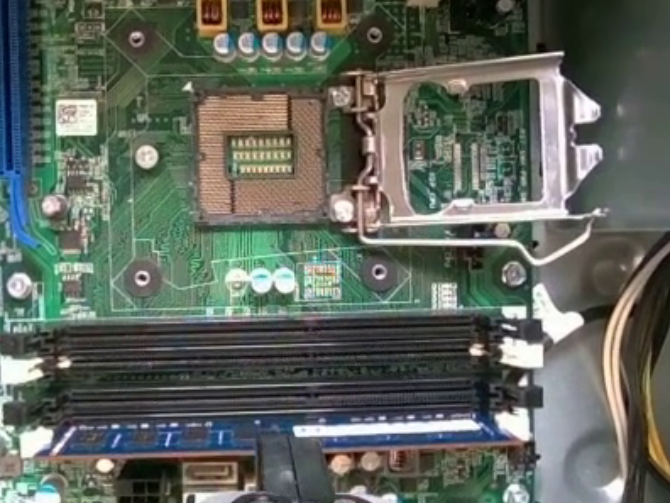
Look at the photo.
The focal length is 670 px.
In this picture, the motherboard near (x=120, y=259) is positioned, with respect to the CPU socket, to the left.
The displacement taking the motherboard near (x=120, y=259) to the ram near (x=190, y=437), expressed in the camera's left/right, up/down and forward/back, is 2.3 centimeters to the right, 5.2 centimeters down and 1.5 centimeters back.
Sliding the CPU socket over to the ram would move it in the image in this vertical direction: down.
